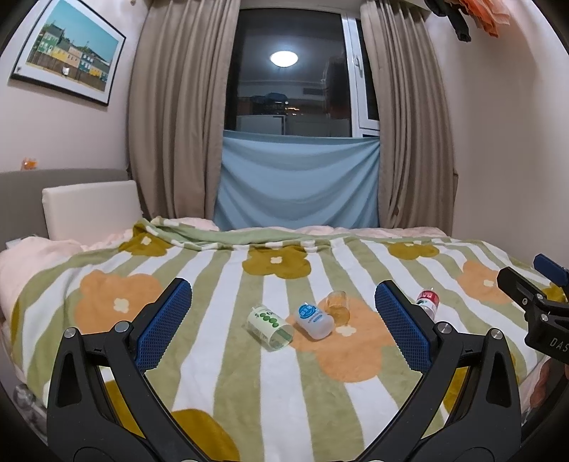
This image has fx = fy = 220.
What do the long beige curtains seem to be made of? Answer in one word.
Fabric
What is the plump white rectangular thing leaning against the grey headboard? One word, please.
Pillow
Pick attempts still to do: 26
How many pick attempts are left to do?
There are 26 pick attempts left to do.
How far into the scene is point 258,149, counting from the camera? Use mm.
From the lens, point 258,149 is about 1255 millimetres away.
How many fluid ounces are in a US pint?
16 fluid ounces
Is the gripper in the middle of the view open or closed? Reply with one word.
Open
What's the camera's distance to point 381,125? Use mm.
The distance between the lens and point 381,125 is 1264 millimetres.
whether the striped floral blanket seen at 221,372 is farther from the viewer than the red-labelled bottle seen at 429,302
No
